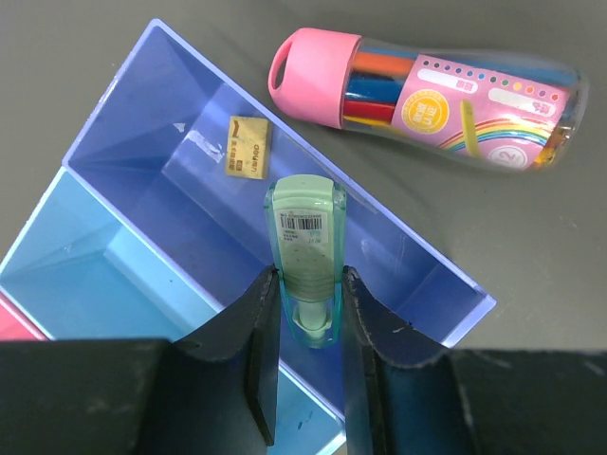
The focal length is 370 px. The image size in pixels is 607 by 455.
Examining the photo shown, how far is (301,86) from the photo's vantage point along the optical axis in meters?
0.166

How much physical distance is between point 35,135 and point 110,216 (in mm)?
92

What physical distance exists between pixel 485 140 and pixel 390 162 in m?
0.055

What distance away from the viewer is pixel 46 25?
23.1 cm

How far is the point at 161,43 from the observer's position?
0.505 feet

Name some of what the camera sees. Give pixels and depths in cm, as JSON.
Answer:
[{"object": "pink-capped bottle", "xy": [427, 100], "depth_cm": 15.3}, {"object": "green marker", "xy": [305, 223], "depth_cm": 12.4}, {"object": "purple-blue bin", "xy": [153, 77], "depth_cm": 16.4}, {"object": "tiny tan block", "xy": [248, 146], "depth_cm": 19.9}, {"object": "light blue bin", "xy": [86, 275], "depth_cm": 21.9}]

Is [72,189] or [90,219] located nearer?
[72,189]

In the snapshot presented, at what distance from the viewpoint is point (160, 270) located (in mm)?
235

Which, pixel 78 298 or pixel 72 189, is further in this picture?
pixel 78 298

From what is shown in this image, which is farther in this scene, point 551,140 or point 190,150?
point 190,150

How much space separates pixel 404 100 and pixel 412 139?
2.0 centimetres

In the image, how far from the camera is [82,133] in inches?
6.08

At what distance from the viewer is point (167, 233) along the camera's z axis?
17.0cm

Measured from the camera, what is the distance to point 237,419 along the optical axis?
2.42 inches

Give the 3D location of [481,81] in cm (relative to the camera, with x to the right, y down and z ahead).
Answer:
(6.8, -5.8, 14.5)

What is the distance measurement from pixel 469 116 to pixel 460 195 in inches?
2.15

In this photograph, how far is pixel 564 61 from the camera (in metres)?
0.174

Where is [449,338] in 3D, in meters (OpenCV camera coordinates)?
(0.049, 0.039, 0.129)
